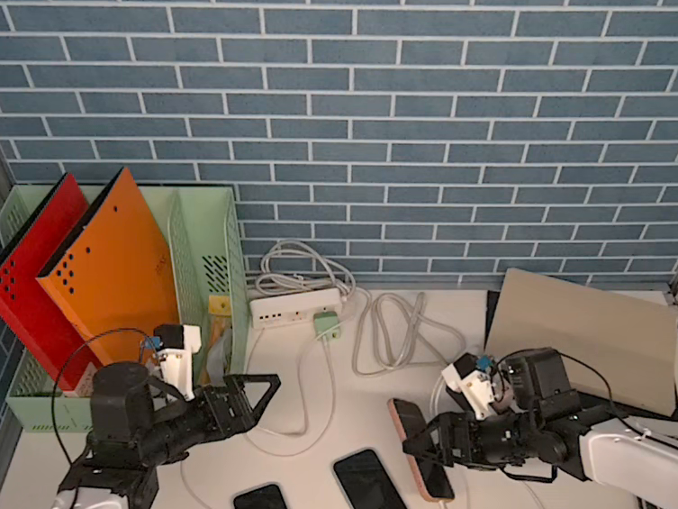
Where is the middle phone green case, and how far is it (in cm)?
(360, 474), 99.8 cm
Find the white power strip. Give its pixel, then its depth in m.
(291, 314), 1.148 m
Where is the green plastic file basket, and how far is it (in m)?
(200, 229), 1.040 m
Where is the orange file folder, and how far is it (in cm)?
(111, 287), 98.9 cm
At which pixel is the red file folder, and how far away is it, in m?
(13, 283), 0.844 m
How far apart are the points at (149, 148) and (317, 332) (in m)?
0.40
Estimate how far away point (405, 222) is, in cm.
116.4
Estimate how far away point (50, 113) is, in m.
0.99
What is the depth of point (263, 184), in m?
1.10
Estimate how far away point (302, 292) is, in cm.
117.5
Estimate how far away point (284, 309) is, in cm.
115.1
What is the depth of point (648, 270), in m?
1.26
